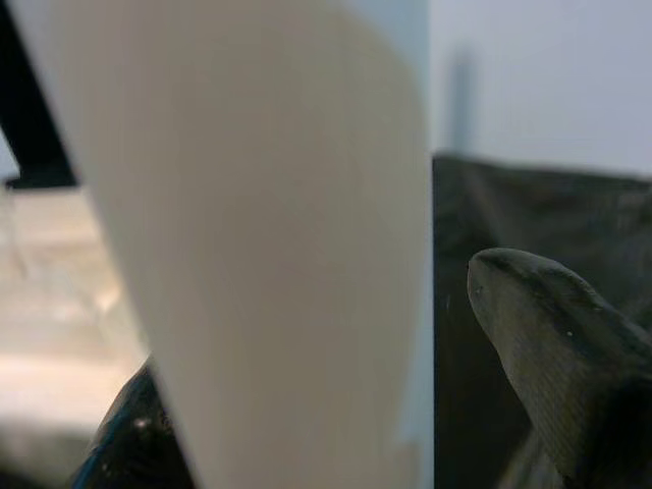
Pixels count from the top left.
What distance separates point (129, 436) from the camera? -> 58 millimetres or so.
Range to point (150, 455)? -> 59 millimetres from the camera.
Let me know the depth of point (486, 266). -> 83 millimetres, roughly.
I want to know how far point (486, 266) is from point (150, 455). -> Around 67 millimetres, point to point.
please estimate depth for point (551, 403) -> Somewhere near 65 millimetres.
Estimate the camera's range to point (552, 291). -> Maybe 72 millimetres.
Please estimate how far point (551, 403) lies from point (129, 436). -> My estimate is 64 millimetres.
